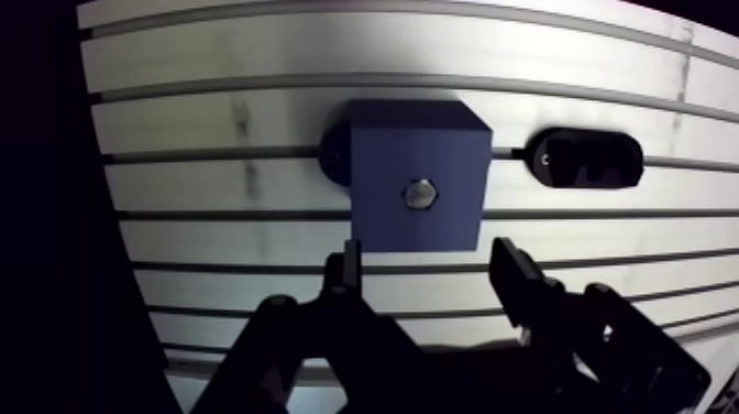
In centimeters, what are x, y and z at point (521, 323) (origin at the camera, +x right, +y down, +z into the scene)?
(6.0, 3.9, 13.7)

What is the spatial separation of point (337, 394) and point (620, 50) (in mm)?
396

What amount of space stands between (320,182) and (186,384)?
0.890 ft

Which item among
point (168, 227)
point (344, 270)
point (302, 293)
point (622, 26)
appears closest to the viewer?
point (344, 270)

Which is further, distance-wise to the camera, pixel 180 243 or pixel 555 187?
pixel 180 243

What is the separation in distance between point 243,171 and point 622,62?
293mm

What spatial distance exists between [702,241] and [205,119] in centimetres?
47.7

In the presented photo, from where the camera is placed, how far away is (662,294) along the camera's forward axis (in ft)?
1.185

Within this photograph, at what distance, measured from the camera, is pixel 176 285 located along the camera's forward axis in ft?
1.137

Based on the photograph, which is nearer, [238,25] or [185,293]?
[238,25]

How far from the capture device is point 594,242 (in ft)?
1.066

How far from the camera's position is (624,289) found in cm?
35.1

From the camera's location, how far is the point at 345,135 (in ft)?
0.896

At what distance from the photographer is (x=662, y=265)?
0.339 meters

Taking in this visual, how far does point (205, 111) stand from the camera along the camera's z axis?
274 millimetres

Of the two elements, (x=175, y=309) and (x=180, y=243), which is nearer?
(x=180, y=243)

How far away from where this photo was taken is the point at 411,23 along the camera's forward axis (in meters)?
0.248

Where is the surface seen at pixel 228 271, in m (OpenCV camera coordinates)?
(-0.105, 0.050, 0.341)

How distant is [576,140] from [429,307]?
185 millimetres

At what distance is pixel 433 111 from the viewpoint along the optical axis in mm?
244

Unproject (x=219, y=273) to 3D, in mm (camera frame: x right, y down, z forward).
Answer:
(-113, 52, 340)

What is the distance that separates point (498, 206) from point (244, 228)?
19.5 centimetres

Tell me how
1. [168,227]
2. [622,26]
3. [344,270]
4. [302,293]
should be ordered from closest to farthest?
[344,270] < [622,26] < [168,227] < [302,293]
